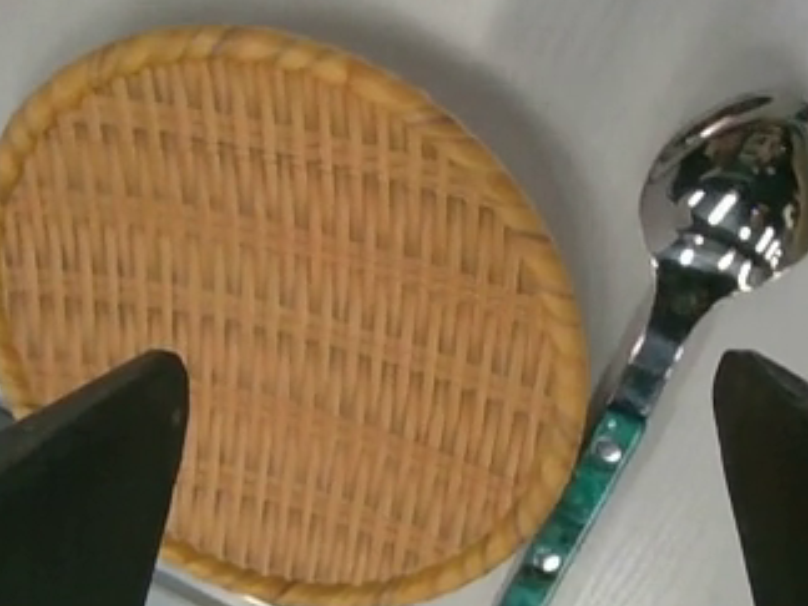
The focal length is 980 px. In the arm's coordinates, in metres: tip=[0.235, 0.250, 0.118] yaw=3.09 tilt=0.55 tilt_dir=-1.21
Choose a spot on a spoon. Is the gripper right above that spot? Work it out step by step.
Spoon: pixel (739, 188)
Where the gripper would land: (553, 163)
Error right in the picture ≈ 0.045 m
Error up in the picture ≈ 0.003 m
Picture right, in the arm's axes = (cos(yaw), sin(yaw)) = (cos(3.09), sin(3.09)) = (-0.999, 0.052)
Picture up, in the arm's axes = (-sin(yaw), cos(yaw)) = (-0.052, -0.999)
Move = error right × picture right + error up × picture up = 0.045 × (-0.999, 0.052) + 0.003 × (-0.052, -0.999) = (-0.045, -0.001) m
Target = tip + move = (0.235, 0.250) + (-0.045, -0.001) = (0.190, 0.249) m
Distance to move = √((-0.045)² + (-0.001)²) = 0.045 m
Lined up (within 0.02 m)? 0.045 ≥ 0.02, so no
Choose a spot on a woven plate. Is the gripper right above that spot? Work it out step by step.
Woven plate: pixel (240, 200)
Where the gripper would land: (553, 163)
Error right in the picture ≈ -0.083 m
Error up in the picture ≈ -0.015 m
Picture right, in the arm's axes = (cos(yaw), sin(yaw)) = (cos(3.09), sin(3.09)) = (-0.999, 0.052)
Picture up, in the arm's axes = (-sin(yaw), cos(yaw)) = (-0.052, -0.999)
Move = error right × picture right + error up × picture up = -0.083 × (-0.999, 0.052) + (-0.015) × (-0.052, -0.999) = (0.084, 0.011) m
Target = tip + move = (0.235, 0.250) + (0.084, 0.011) = (0.319, 0.261) m
Distance to move = √(0.084² + 0.011²) = 0.085 m
Lined up (within 0.02 m)? 0.085 ≥ 0.02, so no
